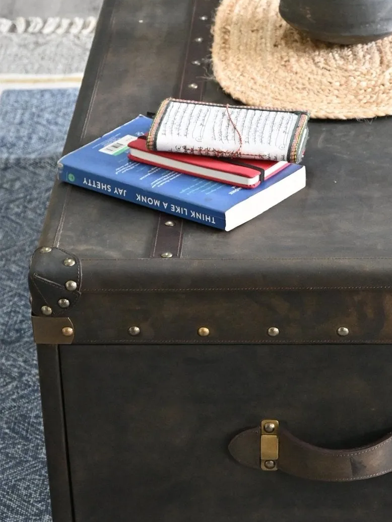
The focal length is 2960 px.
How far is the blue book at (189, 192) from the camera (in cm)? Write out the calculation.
Edge pixels: (58, 163), (305, 181)
Actual size ≈ 29.6 cm
Apparent size = √((305 − 58)² + (181 − 163)²) = 248 px
Depth = focal length × actual size / apparent size = 2960 × 29.6 / 248 = 353.3 cm
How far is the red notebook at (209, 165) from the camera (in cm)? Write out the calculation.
Edge pixels: (128, 146), (278, 173)
Actual size ≈ 18.2 cm
Apparent size = √((278 − 128)² + (173 − 146)²) = 152 px
Depth = focal length × actual size / apparent size = 2960 × 18.2 / 152 = 354.4 cm
